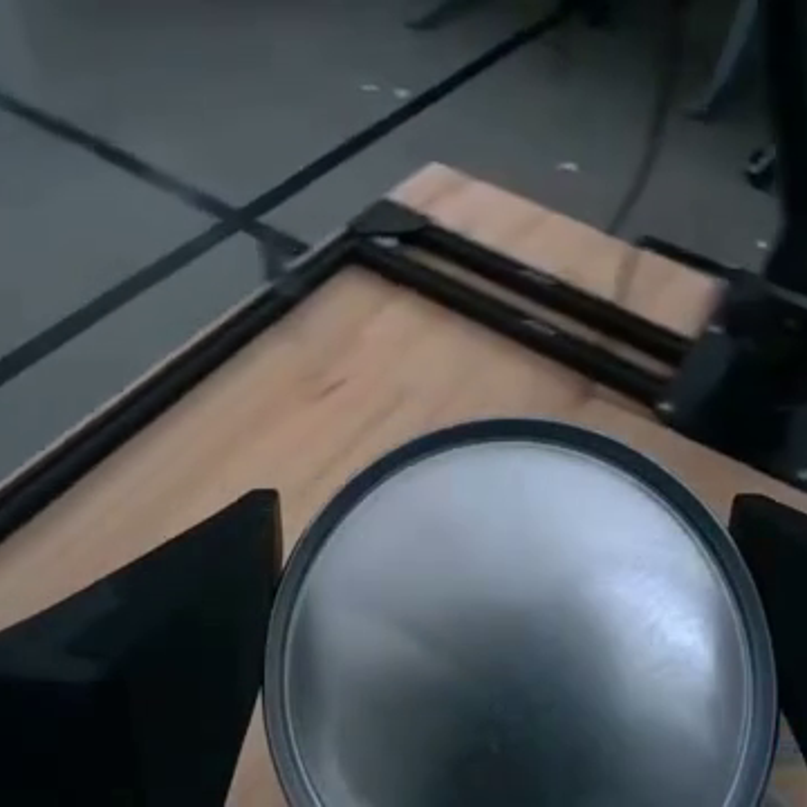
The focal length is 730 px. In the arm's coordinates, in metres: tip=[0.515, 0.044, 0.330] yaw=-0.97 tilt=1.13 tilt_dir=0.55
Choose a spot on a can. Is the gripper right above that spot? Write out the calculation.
Can: at (516, 617)
Spot straight below the gripper: (525, 537)
Gap right in the image ≈ -0.002 m
Gap up in the image ≈ -0.014 m
Image right, in the arm's axes = (cos(yaw), sin(yaw)) = (cos(-0.97), sin(-0.97)) = (0.565, -0.825)
Image up, in the arm's axes = (-sin(yaw), cos(yaw)) = (0.825, 0.565)
Move = gap right × image right + gap up × image up = -0.002 × (0.565, -0.825) + (-0.014) × (0.825, 0.565) = (-0.013, -0.006) m
Goal = tip + move = (0.515, 0.044) + (-0.013, -0.006) = (0.502, 0.038) m
Distance to move = √((-0.013)² + (-0.006)²) = 0.014 m
Lined up (within 0.02 m)? 0.014 < 0.02, so yes
